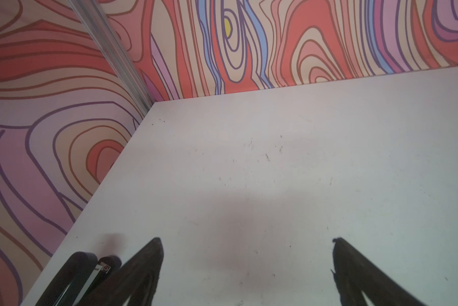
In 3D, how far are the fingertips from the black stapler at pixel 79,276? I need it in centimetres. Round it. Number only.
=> 21
